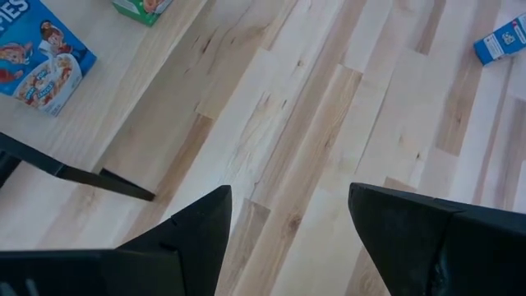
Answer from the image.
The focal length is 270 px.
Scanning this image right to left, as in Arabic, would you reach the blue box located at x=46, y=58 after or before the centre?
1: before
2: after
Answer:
2
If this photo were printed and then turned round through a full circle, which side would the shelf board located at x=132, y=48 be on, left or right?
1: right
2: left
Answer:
2
